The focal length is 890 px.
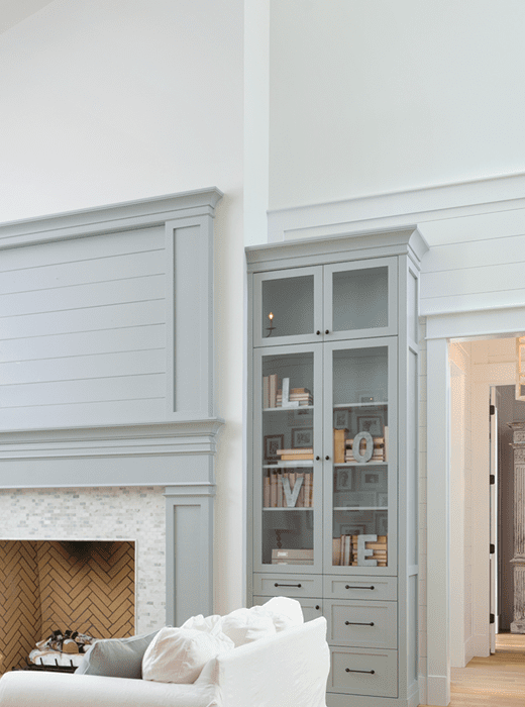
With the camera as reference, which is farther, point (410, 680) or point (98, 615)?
point (98, 615)

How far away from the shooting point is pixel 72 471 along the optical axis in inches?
245

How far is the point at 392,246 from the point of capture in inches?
220

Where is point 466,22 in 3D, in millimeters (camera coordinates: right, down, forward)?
(1345, -2174, 5832)

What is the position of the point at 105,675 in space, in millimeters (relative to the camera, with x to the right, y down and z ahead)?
(-629, 1290, 3572)

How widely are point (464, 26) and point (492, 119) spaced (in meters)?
0.67

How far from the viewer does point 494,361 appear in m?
7.71

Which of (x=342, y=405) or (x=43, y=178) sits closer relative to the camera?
(x=342, y=405)

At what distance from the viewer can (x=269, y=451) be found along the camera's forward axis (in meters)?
5.86

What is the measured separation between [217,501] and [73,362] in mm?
1480

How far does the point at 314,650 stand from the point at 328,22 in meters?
4.27

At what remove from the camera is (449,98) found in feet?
19.2

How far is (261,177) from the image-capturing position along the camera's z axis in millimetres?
6313

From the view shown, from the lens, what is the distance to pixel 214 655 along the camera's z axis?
3.44 metres

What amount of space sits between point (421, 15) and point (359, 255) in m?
1.71

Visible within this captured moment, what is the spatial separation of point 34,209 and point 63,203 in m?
0.25

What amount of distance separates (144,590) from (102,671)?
237cm

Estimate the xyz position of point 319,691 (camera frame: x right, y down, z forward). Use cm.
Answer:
(28, 166, 432)

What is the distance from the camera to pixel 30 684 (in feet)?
11.8

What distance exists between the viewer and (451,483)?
7075mm
